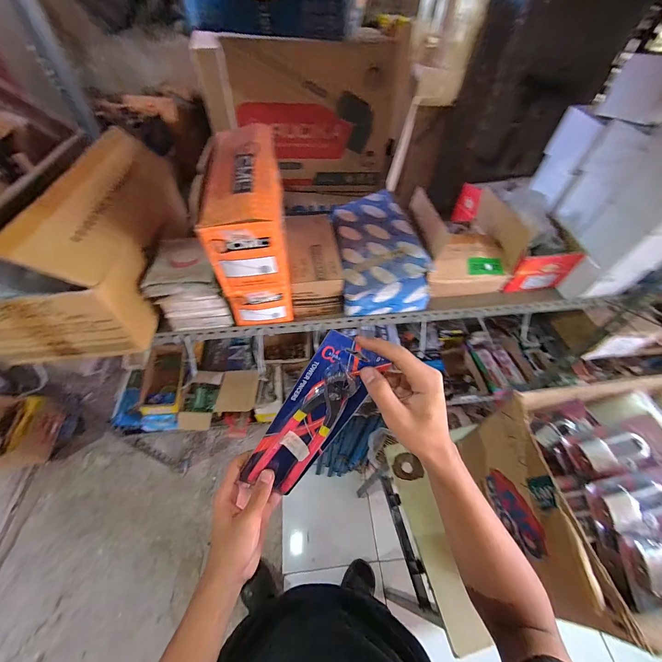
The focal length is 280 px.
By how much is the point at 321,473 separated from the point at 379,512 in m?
0.32

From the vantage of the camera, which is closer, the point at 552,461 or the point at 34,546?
the point at 552,461

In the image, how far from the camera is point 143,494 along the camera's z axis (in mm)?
1351

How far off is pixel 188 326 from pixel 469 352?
3.504 ft

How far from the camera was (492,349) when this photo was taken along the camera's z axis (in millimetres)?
1220

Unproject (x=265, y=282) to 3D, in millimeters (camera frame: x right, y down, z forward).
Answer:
(-118, -87, 510)

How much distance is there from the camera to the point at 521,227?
620mm

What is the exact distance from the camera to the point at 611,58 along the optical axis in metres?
0.67

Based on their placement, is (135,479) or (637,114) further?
(135,479)

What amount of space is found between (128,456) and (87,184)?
4.624 feet

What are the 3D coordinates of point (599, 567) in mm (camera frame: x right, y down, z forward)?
(367, 323, 387)

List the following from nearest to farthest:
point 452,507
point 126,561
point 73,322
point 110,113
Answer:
point 452,507 → point 73,322 → point 126,561 → point 110,113

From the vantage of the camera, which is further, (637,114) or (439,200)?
(439,200)

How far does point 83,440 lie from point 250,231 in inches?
69.54

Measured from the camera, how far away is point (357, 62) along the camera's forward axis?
0.66m

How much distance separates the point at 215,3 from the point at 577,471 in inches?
48.77

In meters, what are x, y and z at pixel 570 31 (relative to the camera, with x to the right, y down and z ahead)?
(0.532, -0.664, 0.630)

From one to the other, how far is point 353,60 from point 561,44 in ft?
1.55

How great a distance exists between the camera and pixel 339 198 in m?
0.90

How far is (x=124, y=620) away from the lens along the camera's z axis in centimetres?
111.1

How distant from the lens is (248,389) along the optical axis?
1.04 m

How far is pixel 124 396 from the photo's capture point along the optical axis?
971mm

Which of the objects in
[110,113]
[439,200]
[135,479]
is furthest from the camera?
[110,113]
